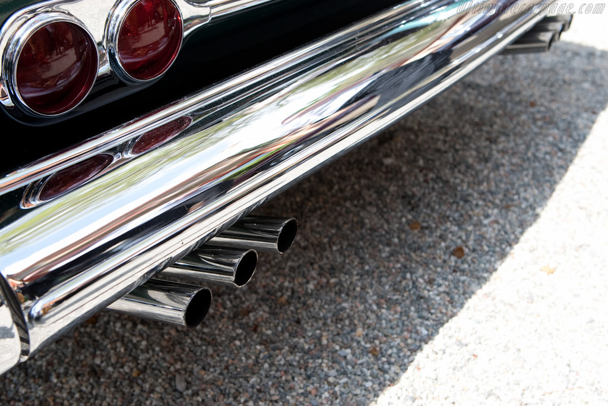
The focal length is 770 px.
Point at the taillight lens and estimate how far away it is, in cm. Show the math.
Pixel: (56, 68)
Edge pixels: (35, 111), (76, 25)
Apparent size = √((76 - 35)² + (111 - 25)²) = 95 px
Real size ≈ 9.9 cm
Depth = focal length × real size / apparent size = 770 × 9.9 / 95 = 80.2 cm
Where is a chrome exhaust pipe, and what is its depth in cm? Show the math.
Pixel: (166, 303)
Edge pixels: (110, 304), (209, 304)
Apparent size = 209 - 110 = 99 px
Real size ≈ 11.1 cm
Depth = focal length × real size / apparent size = 770 × 11.1 / 99 = 86.3 cm
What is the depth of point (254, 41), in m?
1.020
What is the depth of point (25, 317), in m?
0.742
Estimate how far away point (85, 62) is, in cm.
82.6
